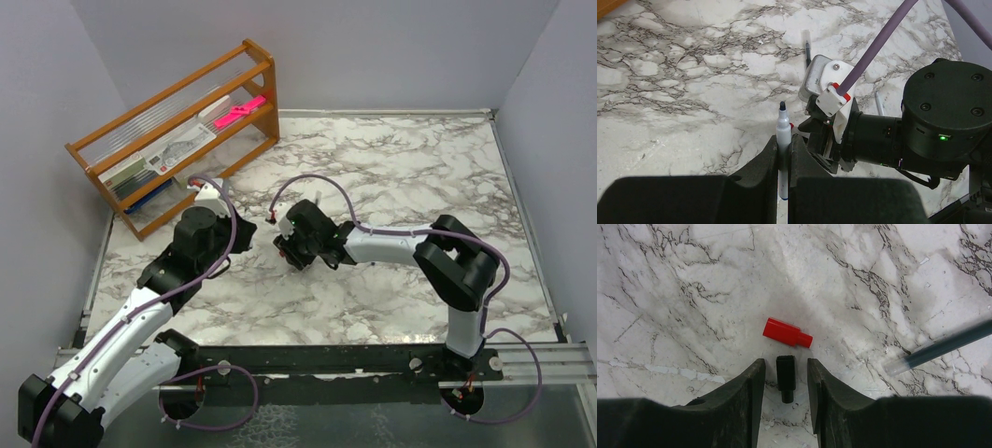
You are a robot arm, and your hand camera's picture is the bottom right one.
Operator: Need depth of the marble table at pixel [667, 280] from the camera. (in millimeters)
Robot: approx. 144 mm
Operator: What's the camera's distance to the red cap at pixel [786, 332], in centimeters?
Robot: approx. 13.8 cm
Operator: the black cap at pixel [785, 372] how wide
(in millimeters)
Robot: approx. 13 mm
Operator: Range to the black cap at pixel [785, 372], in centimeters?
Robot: approx. 14.6 cm
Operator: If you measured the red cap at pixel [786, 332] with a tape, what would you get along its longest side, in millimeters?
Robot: approx. 34 mm
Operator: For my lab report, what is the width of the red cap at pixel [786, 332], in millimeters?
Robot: approx. 14 mm
